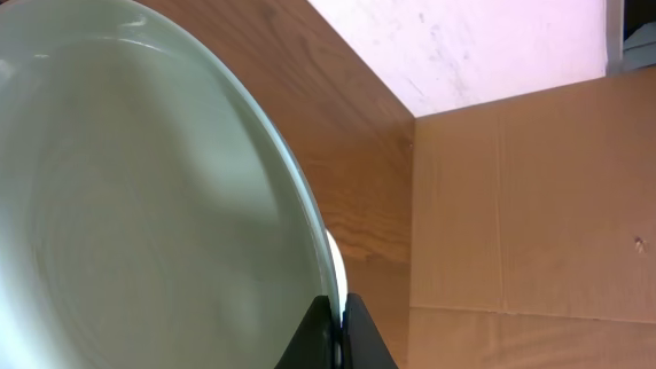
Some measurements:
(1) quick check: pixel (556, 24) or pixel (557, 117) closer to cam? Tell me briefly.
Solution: Pixel (556, 24) is in front.
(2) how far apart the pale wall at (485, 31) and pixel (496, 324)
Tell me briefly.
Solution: My estimate is 47.7 centimetres.
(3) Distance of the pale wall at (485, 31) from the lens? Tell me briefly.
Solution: Maybe 58.7 centimetres.
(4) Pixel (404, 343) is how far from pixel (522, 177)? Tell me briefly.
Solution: Around 36.6 centimetres.
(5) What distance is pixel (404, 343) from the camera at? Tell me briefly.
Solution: Depth: 67.2 centimetres.
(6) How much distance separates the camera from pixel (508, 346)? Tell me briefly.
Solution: Approximately 58.7 centimetres.
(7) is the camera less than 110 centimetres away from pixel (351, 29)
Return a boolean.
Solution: true
